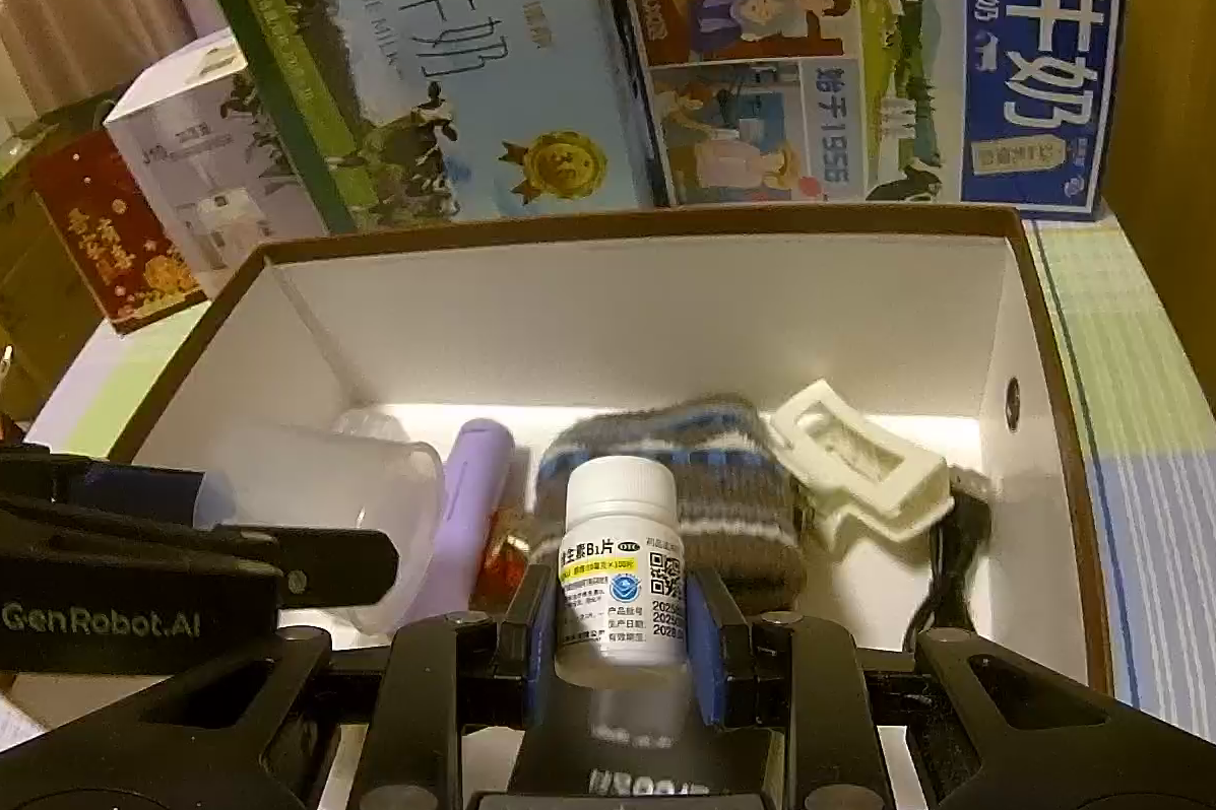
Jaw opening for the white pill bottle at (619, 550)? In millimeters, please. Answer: 23 mm
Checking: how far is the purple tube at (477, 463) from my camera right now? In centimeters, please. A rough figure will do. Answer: 34 cm
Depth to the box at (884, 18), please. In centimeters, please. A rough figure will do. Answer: 35 cm
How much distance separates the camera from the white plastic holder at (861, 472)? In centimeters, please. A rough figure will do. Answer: 29 cm
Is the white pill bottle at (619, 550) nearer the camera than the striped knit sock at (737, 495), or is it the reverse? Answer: the white pill bottle
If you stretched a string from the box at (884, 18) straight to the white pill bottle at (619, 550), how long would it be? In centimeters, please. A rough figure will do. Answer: 34 cm
